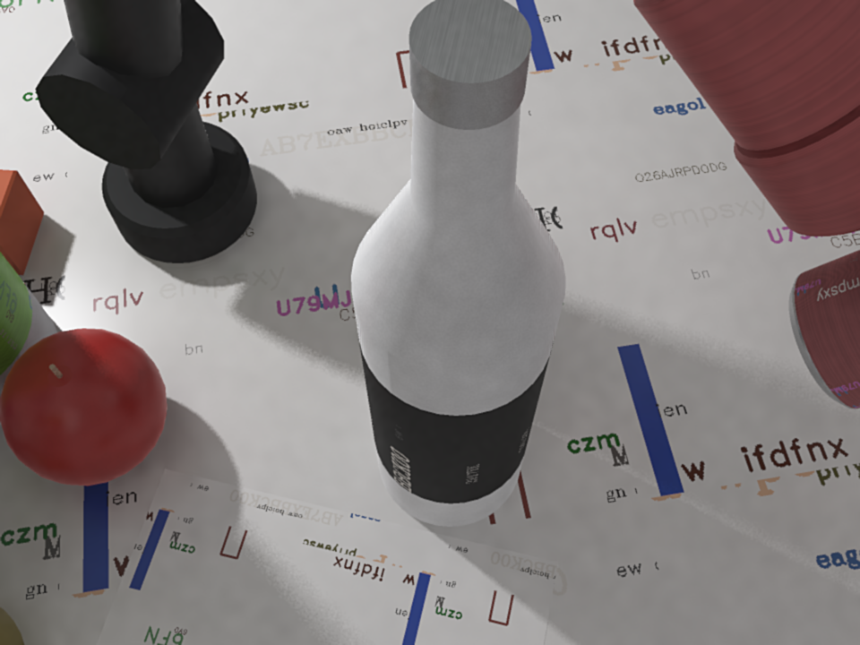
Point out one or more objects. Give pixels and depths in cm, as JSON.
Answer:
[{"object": "bottle", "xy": [458, 277], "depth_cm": 28.5}]

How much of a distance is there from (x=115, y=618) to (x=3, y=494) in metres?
0.093

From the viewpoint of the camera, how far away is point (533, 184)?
1.887ft

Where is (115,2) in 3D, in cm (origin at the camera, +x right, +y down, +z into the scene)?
(-13.1, -13.3, 38.6)

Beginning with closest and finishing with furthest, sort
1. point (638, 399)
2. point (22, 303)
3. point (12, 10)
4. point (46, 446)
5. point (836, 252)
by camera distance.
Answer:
point (46, 446) → point (22, 303) → point (638, 399) → point (836, 252) → point (12, 10)

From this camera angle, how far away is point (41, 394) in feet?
1.416

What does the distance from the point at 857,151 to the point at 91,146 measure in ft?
1.163

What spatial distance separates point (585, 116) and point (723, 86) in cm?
27.7

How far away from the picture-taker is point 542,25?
2.094ft

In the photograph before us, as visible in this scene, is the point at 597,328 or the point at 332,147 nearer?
the point at 597,328

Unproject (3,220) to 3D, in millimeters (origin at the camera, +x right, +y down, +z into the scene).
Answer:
(-237, -57, 515)

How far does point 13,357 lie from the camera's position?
0.474 metres

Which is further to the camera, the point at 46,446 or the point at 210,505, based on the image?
the point at 210,505

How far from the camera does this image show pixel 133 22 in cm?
39.9

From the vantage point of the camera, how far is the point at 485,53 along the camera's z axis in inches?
8.81

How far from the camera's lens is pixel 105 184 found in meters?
0.534

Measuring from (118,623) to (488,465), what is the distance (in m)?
0.203

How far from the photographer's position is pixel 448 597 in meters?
0.458
